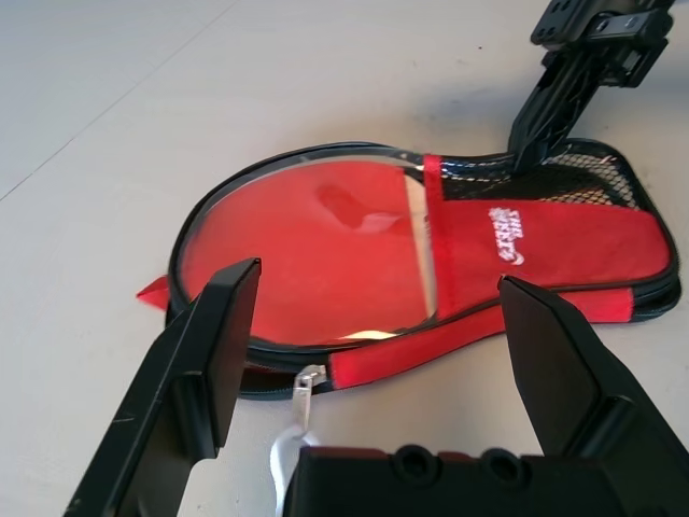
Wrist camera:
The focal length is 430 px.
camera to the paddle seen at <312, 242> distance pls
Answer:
247 mm.
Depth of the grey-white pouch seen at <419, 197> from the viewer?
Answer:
No grey-white pouch in view.
